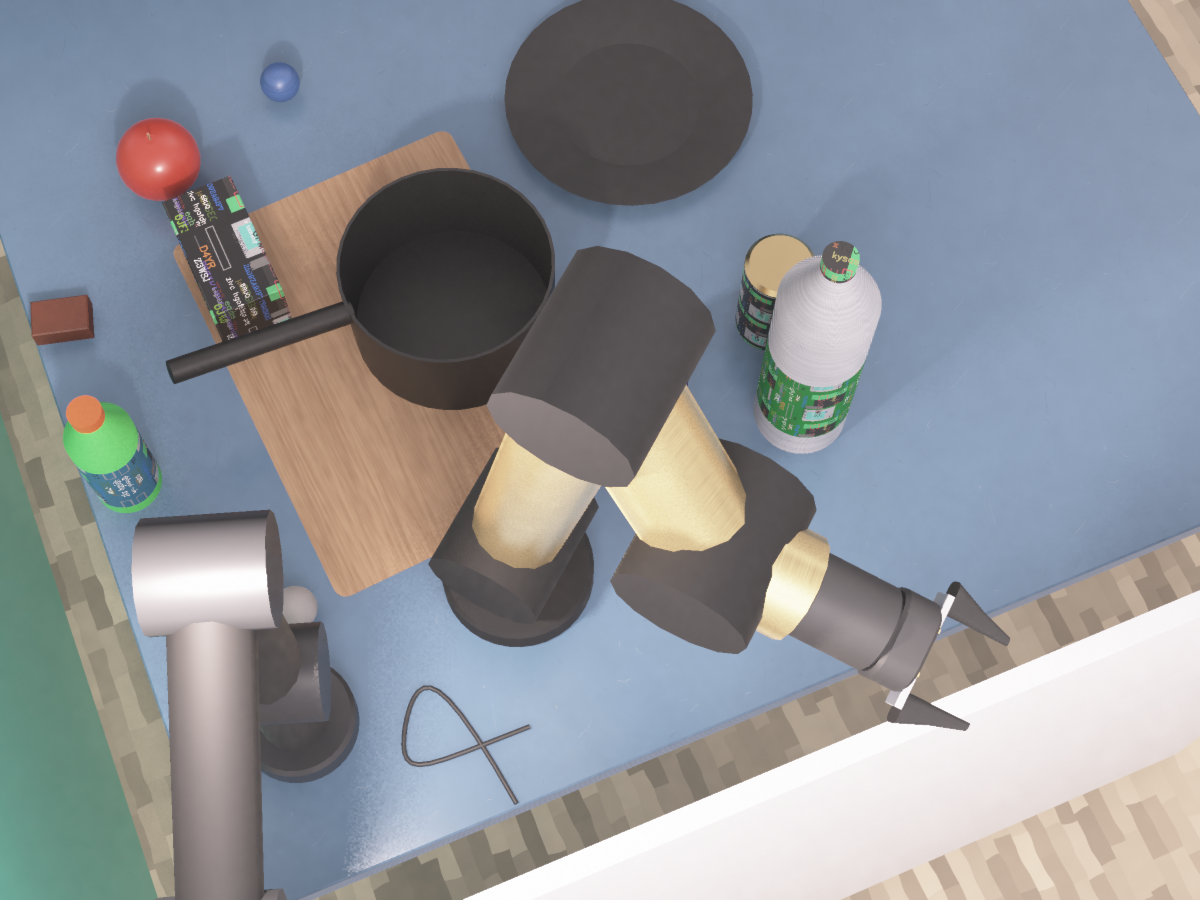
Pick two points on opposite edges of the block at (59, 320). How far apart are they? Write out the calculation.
True size ≈ 5.8 cm
Endpoints: (31, 324), (92, 316)
Apparent size = √((92 - 31)² + (324 - 316)²) = 62 px
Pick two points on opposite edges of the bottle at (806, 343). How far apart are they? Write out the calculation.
True size ≈ 8.5 cm
Endpoints: (769, 331), (864, 362)
Apparent size = √((864 - 769)² + (362 - 331)²) = 100 px
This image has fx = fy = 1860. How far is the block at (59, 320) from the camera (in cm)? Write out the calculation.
Depth = focal length × true size / apparent size = 1860 × 5.8 / 62 = 174.0 cm
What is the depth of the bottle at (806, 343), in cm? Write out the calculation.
Depth = focal length × true size / apparent size = 1860 × 8.5 / 100 = 158.1 cm
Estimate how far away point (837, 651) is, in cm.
130.6
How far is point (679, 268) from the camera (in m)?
1.824
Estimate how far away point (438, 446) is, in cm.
175.2
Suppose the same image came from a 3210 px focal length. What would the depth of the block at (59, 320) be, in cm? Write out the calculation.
Depth = focal length × true size / apparent size = 3210 × 5.8 / 62 = 300.3 cm
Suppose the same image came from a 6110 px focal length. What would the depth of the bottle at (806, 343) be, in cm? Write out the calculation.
Depth = focal length × true size / apparent size = 6110 × 8.5 / 100 = 519.4 cm
